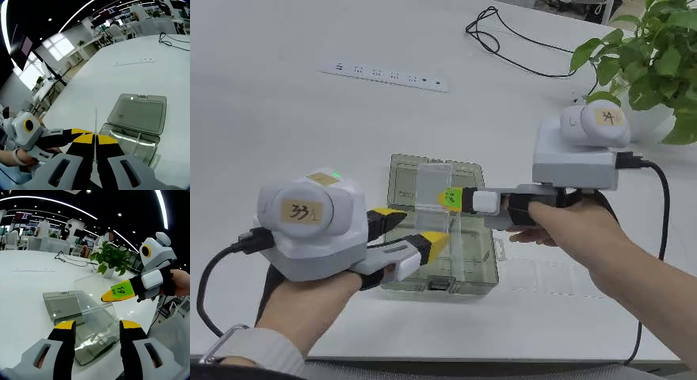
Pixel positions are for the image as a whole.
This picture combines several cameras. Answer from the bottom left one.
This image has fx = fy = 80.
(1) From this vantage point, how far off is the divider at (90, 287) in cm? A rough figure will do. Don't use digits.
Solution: fifteen centimetres
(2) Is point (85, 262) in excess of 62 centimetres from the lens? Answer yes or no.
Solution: yes
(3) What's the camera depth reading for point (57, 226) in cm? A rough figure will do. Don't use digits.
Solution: four hundred thirty-five centimetres
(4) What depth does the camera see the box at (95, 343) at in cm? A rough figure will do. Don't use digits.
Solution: eighteen centimetres
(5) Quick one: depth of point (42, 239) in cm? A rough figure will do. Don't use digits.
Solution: eighty centimetres
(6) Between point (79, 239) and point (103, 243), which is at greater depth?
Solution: point (79, 239)
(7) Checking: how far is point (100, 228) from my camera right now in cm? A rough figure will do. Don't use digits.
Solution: four hundred seventy-two centimetres
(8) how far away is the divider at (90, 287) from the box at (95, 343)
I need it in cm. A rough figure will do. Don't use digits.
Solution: fifteen centimetres
